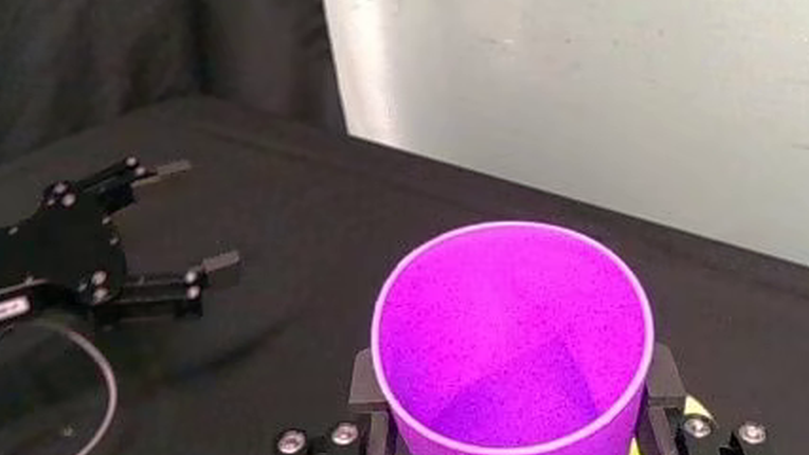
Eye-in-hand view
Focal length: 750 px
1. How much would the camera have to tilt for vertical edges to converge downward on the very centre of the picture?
59 deg
